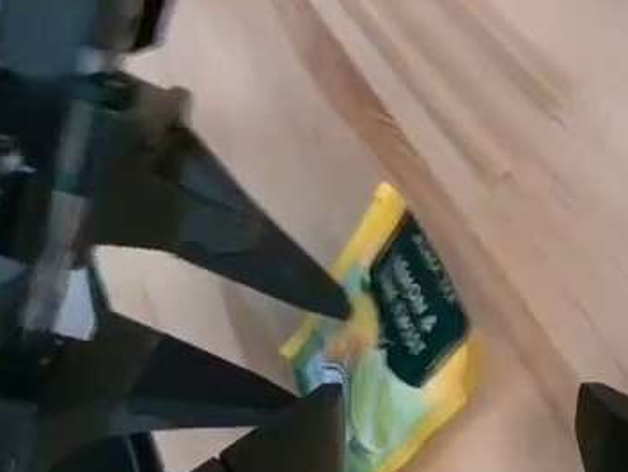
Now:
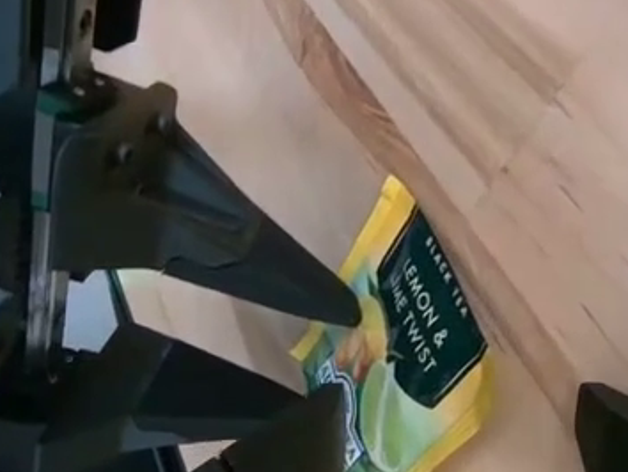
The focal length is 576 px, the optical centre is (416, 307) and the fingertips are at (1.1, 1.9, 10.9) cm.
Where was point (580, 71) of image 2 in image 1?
[578, 92]
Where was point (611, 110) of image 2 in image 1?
[604, 128]
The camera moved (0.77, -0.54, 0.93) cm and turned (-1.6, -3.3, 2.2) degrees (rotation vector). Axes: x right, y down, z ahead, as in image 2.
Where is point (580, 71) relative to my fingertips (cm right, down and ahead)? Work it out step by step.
Match in image 1: (578, 92)
Lens distortion: small
With the camera's turn undone = (578, 92) rotated by (1.6, 3.3, -2.2) degrees = (607, 63)
Parallax in x = 607 - 580 = 27 px
Pixels from centre = 607 - 416 = 191 px
Depth = (focal length * move right - pixels from centre * move ahead) / parallax = (576 * 0.77 - 191 * 0.93) / 27 = (443.52 - 177.63) / 27 = 265.89 / 27 = 9.8 cm
Right of the camera = (x - centre x) * depth / focal length = (580 - 416) * 9.8 / 576 = 2.8 cm
Down from the camera = (y - centre y) * depth / focal length = (71 - 307) * 9.8 / 576 = -4.0 cm
Offset = (right, down, depth) - fingertips = (2.8, -4.0, 9.8) - (1.1, 1.9, 10.9) = (1.7, -5.9, -1.1) cm
Is that point where the fingertips would close? no
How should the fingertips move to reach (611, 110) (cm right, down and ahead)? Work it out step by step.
Match in image 1: (604, 128)
Lens distortion: small
With the camera's turn undone = (604, 128) rotated by (1.6, 3.3, -2.2) degrees = (636, 98)
Parallax in x = 636 - 611 = 25 px
Pixels from centre = 636 - 416 = 220 px
Depth = (focal length * move right - pixels from centre * move ahead) / parallax = (576 * 0.77 - 220 * 0.93) / 25 = (443.52 - 204.6) / 25 = 238.92 / 25 = 9.6 cm
Right of the camera = (x - centre x) * depth / focal length = (611 - 416) * 9.6 / 576 = 3.2 cm
Down from the camera = (y - centre y) * depth / focal length = (110 - 307) * 9.6 / 576 = -3.3 cm
Offset = (right, down, depth) - fingertips = (3.2, -3.3, 9.6) - (1.1, 1.9, 10.9) = (2.1, -5.2, -1.3) cm
Is that point where the fingertips would close? no
